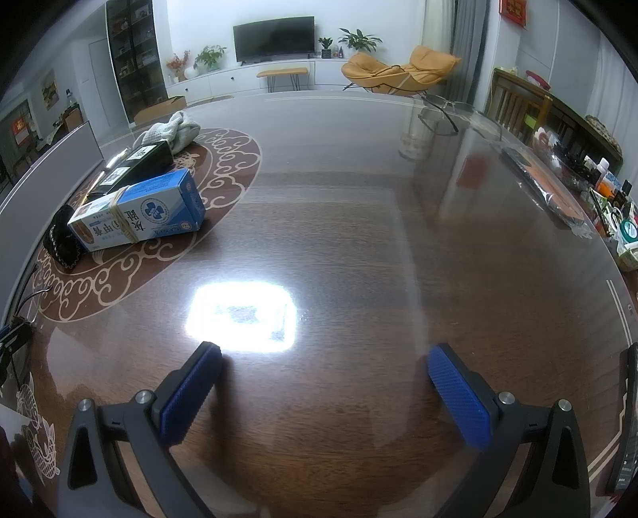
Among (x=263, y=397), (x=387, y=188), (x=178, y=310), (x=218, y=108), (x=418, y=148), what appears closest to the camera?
(x=263, y=397)

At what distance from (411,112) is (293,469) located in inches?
18.17

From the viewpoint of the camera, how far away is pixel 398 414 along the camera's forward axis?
9.0 centimetres

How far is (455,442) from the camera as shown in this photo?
0.253 feet

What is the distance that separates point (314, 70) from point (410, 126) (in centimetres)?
250.7

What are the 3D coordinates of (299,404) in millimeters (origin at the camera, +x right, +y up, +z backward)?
(-9, -65, -95)

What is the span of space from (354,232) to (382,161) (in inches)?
4.17

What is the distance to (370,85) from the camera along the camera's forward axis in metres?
1.401

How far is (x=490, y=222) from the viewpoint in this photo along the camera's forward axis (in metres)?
0.169

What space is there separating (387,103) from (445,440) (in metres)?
0.473

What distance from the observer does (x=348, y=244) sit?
6.03 inches

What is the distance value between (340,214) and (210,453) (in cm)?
16.5

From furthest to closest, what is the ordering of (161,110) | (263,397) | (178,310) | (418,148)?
(161,110), (418,148), (178,310), (263,397)

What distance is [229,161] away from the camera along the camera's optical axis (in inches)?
9.02

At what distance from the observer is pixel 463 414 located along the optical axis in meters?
0.061

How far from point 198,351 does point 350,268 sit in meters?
0.092

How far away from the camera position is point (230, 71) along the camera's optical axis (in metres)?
1.996

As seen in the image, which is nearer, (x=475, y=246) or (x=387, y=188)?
(x=475, y=246)

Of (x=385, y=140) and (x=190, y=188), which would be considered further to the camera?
(x=385, y=140)

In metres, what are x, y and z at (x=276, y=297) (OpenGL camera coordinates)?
(-0.023, -0.021, -0.130)

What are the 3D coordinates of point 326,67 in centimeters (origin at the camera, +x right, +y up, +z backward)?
(6.9, 201.8, -199.6)

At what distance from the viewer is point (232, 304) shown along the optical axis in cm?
12.8

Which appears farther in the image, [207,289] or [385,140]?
[385,140]
